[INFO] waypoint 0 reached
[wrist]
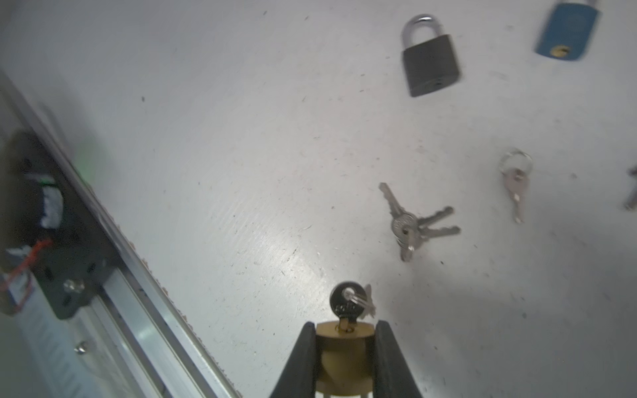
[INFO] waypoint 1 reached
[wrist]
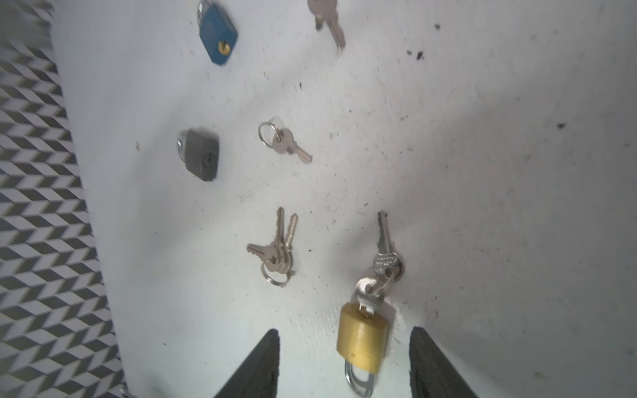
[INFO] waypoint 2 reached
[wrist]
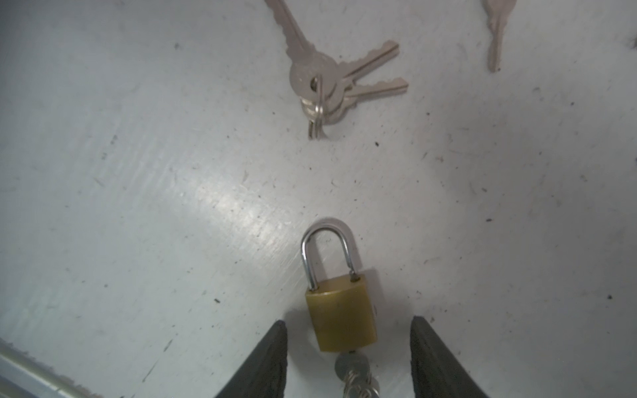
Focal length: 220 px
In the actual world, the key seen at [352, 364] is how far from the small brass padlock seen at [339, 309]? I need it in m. 0.029 m.
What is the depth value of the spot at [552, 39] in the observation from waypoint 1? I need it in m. 0.069 m.
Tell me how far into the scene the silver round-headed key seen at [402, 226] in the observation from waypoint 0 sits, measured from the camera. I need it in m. 0.143 m.
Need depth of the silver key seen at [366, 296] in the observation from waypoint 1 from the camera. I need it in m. 0.117 m.
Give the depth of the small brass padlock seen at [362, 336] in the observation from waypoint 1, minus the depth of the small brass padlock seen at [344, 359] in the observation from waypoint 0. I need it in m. 0.031 m.
